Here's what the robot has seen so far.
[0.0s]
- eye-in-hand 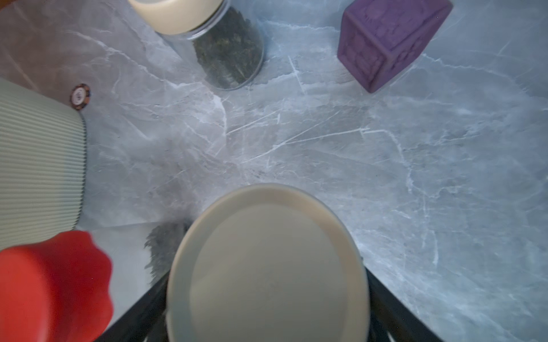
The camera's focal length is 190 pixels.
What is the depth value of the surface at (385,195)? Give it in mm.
184 mm
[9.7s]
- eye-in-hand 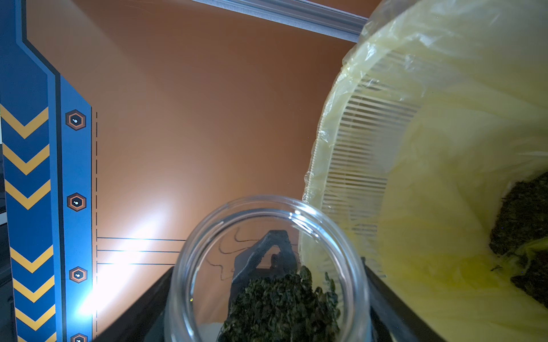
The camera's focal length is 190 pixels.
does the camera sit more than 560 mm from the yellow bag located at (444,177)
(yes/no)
no
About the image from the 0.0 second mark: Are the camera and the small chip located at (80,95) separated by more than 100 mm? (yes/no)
yes
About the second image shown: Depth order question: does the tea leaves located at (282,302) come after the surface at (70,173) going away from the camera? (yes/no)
no
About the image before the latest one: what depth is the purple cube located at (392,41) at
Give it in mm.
148 mm
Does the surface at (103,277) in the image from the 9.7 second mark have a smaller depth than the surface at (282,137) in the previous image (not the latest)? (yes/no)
no
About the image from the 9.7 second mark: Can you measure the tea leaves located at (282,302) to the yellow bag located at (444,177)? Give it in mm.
277 mm
